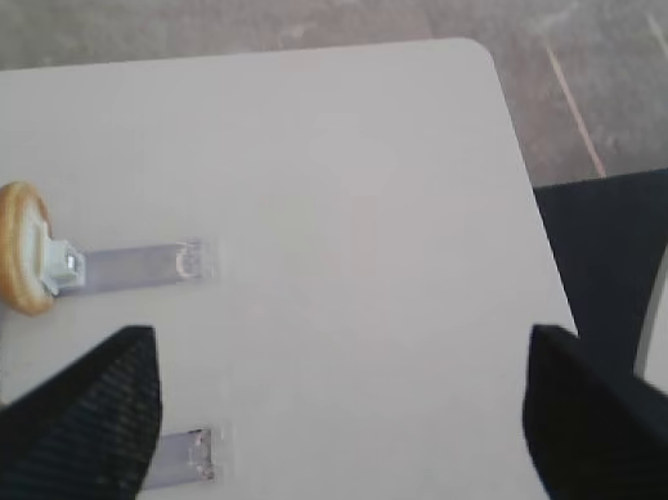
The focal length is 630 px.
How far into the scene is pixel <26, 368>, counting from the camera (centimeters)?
46.8 cm or so.
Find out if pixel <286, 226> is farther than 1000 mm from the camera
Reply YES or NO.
NO
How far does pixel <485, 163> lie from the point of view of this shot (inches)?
Around 21.8 in.
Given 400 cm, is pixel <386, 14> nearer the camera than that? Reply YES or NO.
YES
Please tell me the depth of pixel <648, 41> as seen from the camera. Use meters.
Maybe 1.554 m.
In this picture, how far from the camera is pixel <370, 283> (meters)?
0.506 m from the camera.
